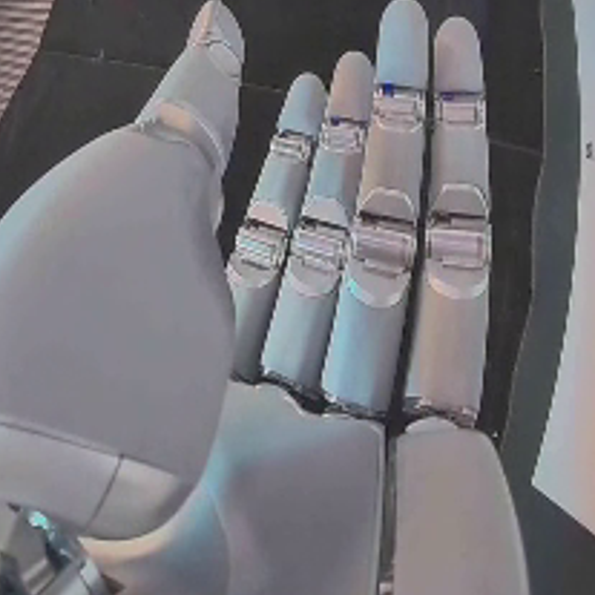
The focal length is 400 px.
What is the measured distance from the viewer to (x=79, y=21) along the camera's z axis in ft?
2.855

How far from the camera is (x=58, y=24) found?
0.882 metres

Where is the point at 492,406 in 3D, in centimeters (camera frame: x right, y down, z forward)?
(35.4, 17.0, 69.3)

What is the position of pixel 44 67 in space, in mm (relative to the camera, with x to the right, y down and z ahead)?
(-736, -523, 884)

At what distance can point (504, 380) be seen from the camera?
696mm

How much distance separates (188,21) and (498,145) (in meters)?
0.744

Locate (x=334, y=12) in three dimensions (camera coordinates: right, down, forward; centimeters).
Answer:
(10.6, -48.3, 76.3)

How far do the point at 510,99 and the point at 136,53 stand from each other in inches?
34.70

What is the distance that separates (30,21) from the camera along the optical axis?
0.940 metres

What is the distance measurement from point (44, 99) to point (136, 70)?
320 mm

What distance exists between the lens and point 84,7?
86.9 centimetres

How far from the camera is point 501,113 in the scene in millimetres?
726

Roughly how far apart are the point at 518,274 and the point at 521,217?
3.50 inches

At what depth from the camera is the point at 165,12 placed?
0.824m

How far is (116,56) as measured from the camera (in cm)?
84.2

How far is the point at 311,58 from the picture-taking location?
76.7 centimetres

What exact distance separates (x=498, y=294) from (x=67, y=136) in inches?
40.68
